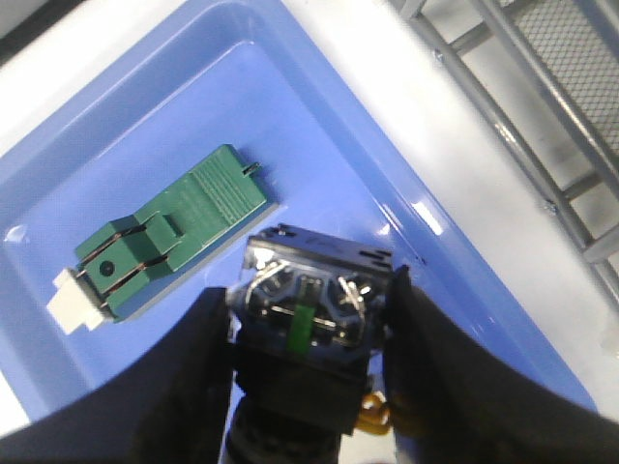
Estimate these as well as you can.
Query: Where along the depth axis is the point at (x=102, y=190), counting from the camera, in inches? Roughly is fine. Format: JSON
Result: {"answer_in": 12}
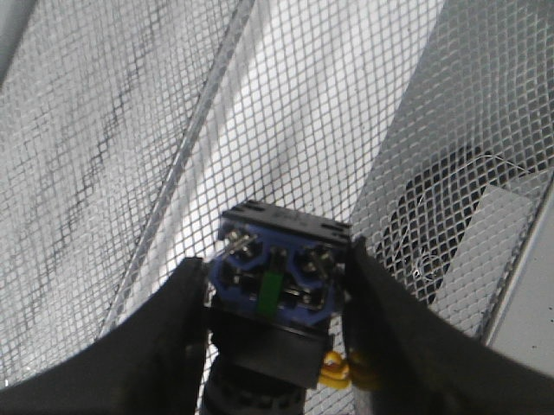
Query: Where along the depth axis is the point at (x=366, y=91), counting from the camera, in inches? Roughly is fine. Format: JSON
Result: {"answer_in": 9}
